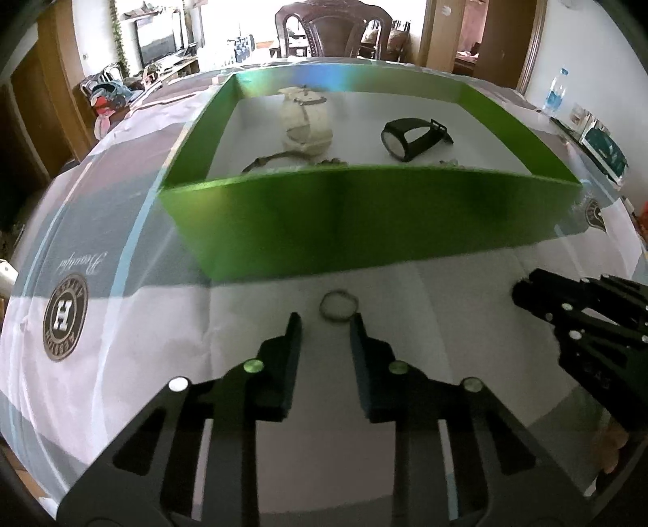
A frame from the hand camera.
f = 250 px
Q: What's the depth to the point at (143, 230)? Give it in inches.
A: I'd say 6.6 in.
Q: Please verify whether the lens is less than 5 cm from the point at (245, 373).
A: no
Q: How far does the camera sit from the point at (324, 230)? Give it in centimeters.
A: Roughly 11.6 cm from the viewpoint.
